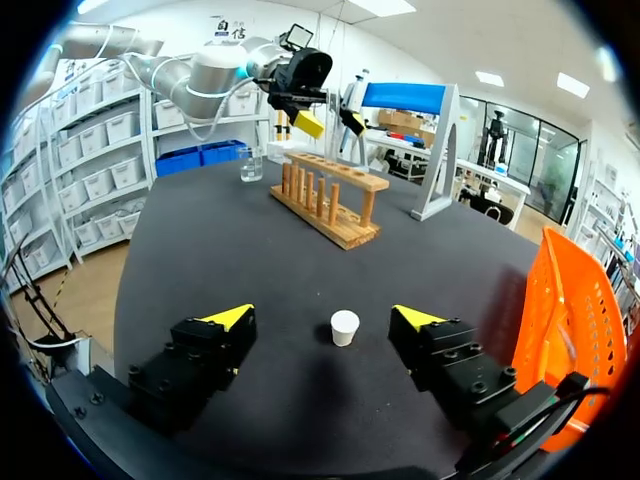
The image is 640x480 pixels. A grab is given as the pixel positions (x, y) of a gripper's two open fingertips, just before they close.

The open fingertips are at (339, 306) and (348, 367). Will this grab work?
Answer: Yes

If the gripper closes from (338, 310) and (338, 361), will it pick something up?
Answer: Yes

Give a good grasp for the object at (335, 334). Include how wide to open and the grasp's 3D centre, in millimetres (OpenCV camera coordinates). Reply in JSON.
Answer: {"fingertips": [[317, 329], [368, 338]], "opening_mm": 42, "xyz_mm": [15, 82, 157]}

